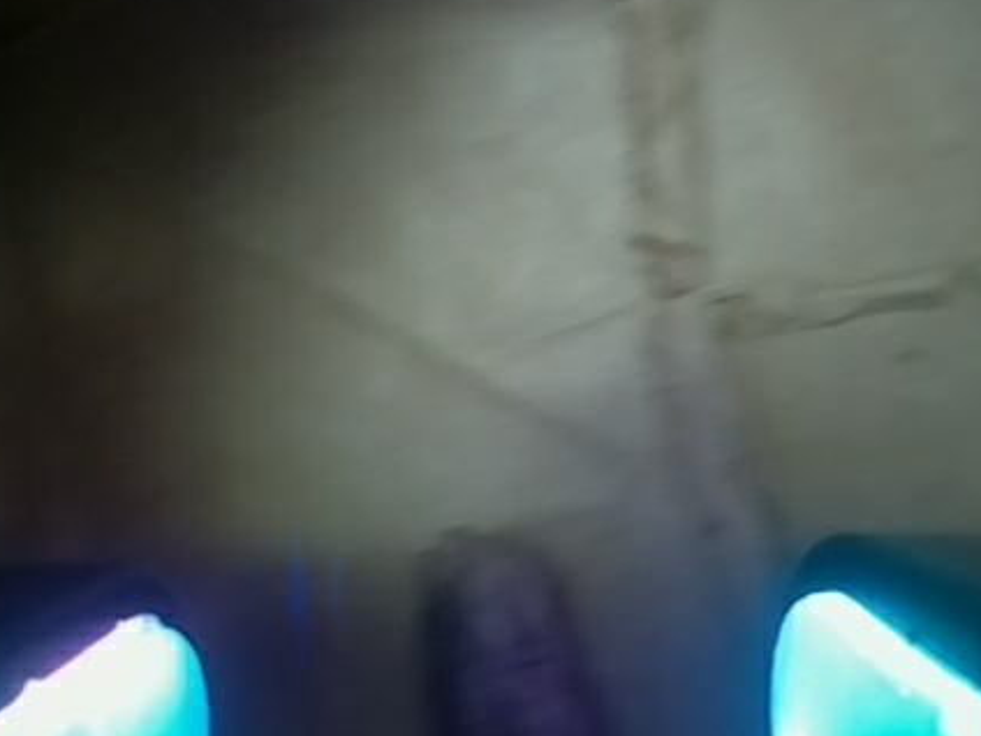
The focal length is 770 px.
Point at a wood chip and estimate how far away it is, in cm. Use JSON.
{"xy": [521, 709], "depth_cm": 8.8}
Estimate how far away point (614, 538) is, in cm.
8.6
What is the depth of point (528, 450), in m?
0.088
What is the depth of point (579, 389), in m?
0.087
